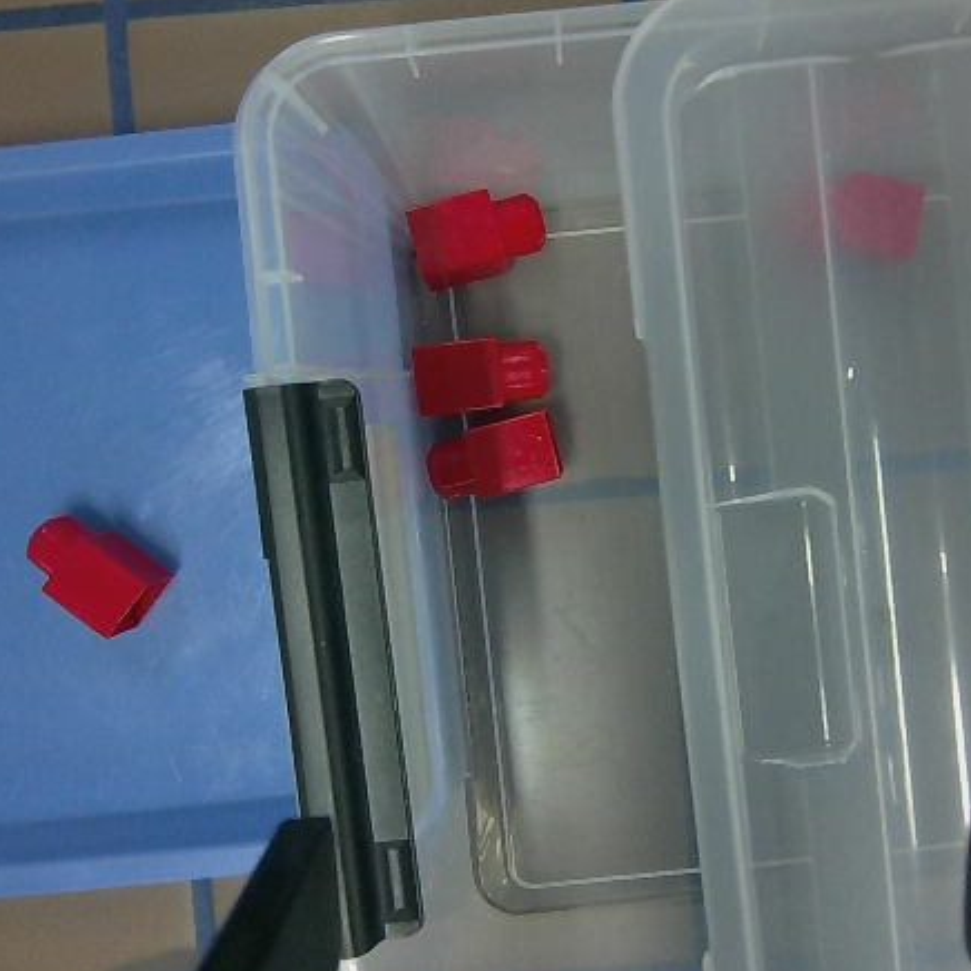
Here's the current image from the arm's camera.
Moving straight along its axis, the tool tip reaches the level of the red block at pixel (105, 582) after 29.4 cm.
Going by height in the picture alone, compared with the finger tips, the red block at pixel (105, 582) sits higher.
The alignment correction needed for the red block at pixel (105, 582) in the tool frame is 21.8 cm to the left and 2.8 cm down.
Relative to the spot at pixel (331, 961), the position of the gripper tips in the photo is higher.
